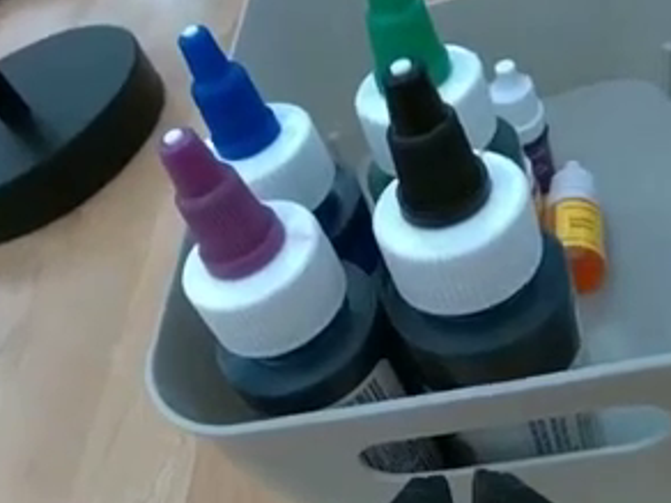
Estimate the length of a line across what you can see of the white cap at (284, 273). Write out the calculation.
Actual size ≈ 2.6 cm
Endpoints: (205, 322), (330, 245)
Size in pixels = sqrt((330 - 205)^2 + (322 - 245)^2) = 147 px
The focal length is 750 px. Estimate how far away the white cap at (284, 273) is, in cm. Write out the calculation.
Distance from the camera = focal length * actual size / size in pixels = 750 * 2.6 / 147 = 13.3 cm
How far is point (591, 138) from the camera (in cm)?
26.9
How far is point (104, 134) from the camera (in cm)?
35.7
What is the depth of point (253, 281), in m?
0.13
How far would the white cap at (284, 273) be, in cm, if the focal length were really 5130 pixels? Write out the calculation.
Distance from the camera = focal length * actual size / size in pixels = 5130 * 2.6 / 147 = 90.7 cm
